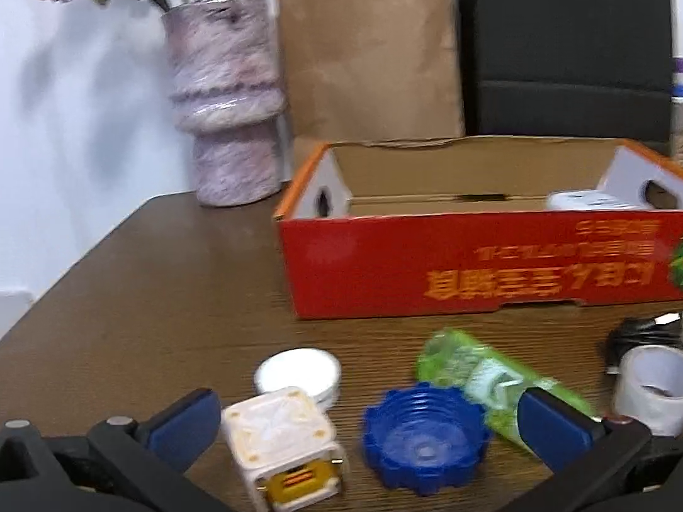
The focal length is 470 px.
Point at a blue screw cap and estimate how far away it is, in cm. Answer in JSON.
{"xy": [426, 439], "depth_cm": 19.4}
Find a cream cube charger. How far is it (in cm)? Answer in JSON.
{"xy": [289, 460], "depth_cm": 16.3}
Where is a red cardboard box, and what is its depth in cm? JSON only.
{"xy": [426, 227], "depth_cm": 27.0}
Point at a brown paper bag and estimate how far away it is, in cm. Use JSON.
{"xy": [366, 39], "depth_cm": 49.6}
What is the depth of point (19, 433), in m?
0.074
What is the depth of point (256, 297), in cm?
34.4
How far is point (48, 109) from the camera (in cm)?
58.1
